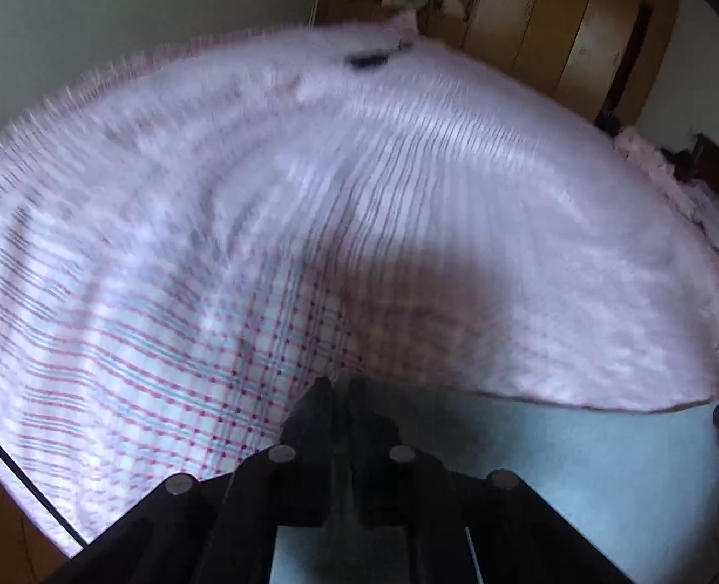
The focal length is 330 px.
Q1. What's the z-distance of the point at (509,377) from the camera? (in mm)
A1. 140

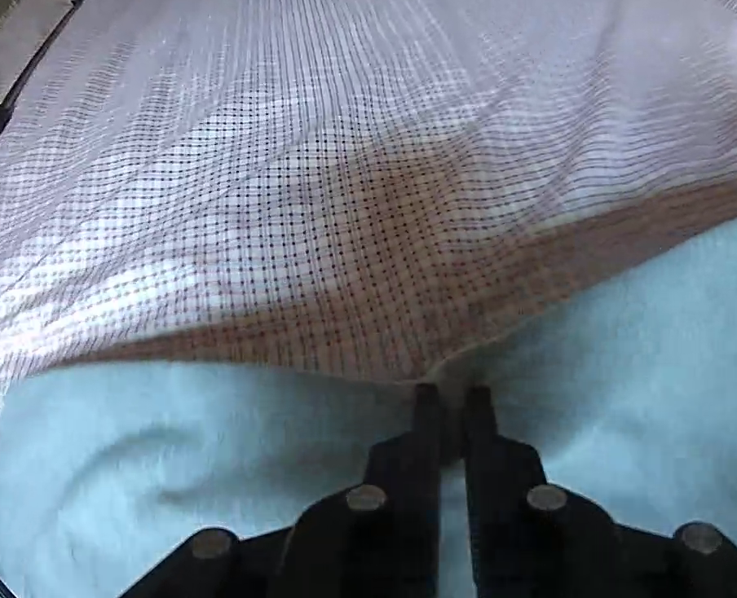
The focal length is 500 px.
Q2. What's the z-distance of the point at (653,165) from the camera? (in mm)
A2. 264

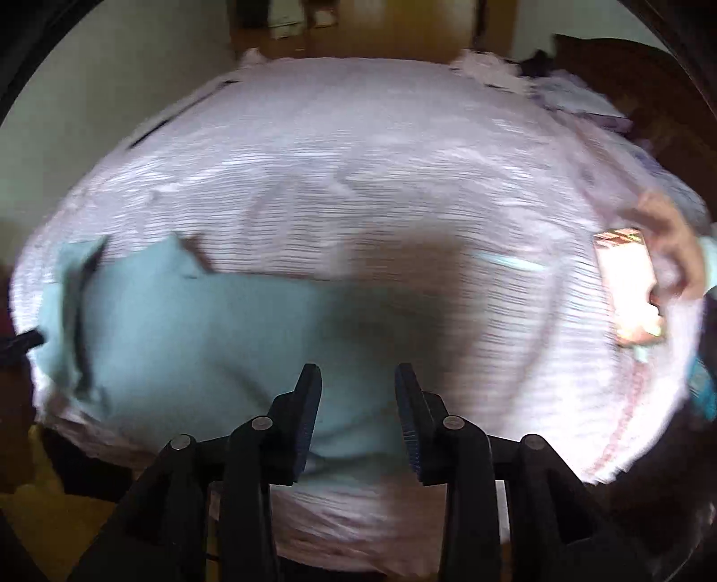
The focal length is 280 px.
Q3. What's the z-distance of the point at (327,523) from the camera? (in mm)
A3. 142

